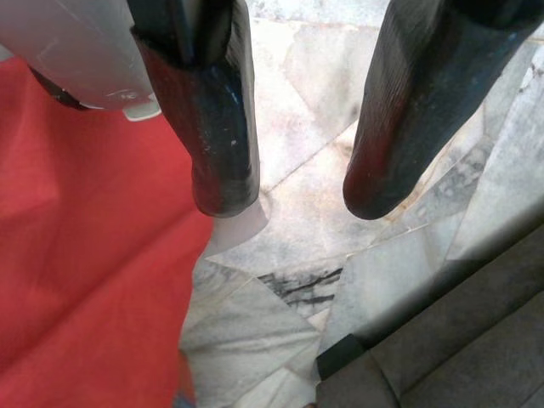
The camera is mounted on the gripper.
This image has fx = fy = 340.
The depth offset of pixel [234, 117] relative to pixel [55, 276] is -7.8in.
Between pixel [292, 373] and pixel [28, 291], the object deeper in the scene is pixel [292, 373].
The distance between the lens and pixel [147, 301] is 12.5in.
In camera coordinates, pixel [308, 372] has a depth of 36.7in.
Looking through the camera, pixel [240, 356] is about 33.4in away.
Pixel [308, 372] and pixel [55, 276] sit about 32.7in from each other.
